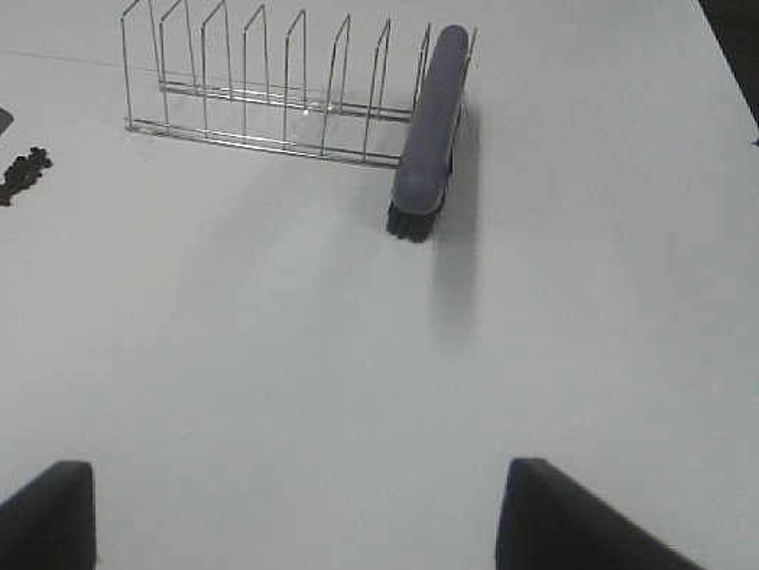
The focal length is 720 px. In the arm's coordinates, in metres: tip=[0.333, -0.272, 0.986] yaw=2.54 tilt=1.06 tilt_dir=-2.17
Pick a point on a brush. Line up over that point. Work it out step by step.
Brush: pixel (427, 130)
Where the gripper would land: below the picture
Gap right in the picture ~ 0.100 m
Gap up in the picture ~ 0.377 m
Picture right, in the arm's axes = (cos(yaw), sin(yaw)) = (cos(2.54), sin(2.54)) = (-0.824, 0.566)
Picture up, in the arm's axes = (-sin(yaw), cos(yaw)) = (-0.566, -0.824)
Move = gap right * picture right + gap up * picture up = 0.100 * (-0.824, 0.566) + 0.377 * (-0.566, -0.824) = (-0.296, -0.254) m
New position = tip + move = (0.333, -0.272) + (-0.296, -0.254) = (0.037, -0.526) m
Distance to move = sqrt((-0.296)**2 + (-0.254)**2) = 0.390 m
Lined up before moving (within 0.02 m)? 0.390 >= 0.02, so no
